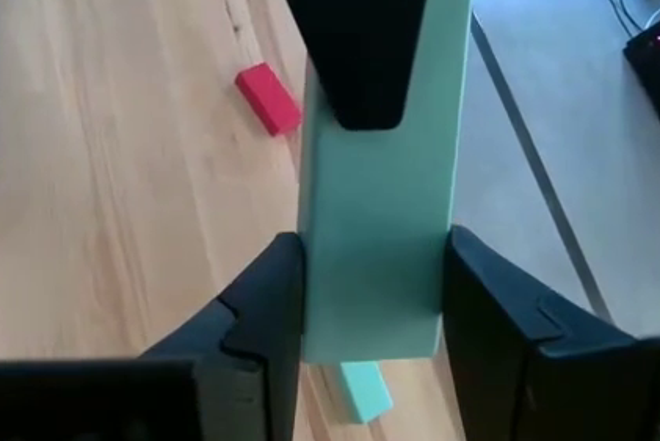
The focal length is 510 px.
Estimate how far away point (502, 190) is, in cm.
177.4
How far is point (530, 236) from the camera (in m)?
1.746
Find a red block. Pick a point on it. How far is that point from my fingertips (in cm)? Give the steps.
Where the fingertips would meet: pixel (366, 251), depth ≈ 10.9 cm
Red block: pixel (256, 80), depth ≈ 43.4 cm
Forward = object depth - fingertip depth = 43.4 - 10.9 = 32.5 cm
Right of the fingertips ≈ -6.2 cm
Down from the fingertips ≈ -9.0 cm
Straight-line distance = sqrt(forward^2 + right^2 + down^2) = sqrt(32.5^2 + (-6.2)^2 + (-9.0)^2) = 34.3 cm
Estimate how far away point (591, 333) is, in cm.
6.3
